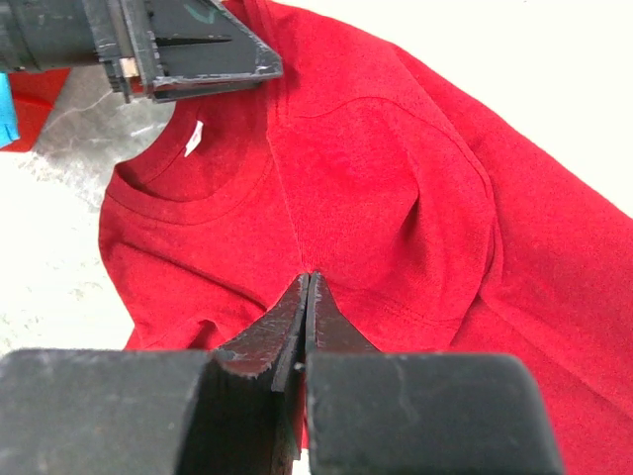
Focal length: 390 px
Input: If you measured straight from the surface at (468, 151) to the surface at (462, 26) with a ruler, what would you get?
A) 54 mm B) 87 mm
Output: B
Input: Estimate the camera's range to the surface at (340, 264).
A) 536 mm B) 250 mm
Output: B
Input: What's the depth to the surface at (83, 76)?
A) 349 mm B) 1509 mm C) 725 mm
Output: A
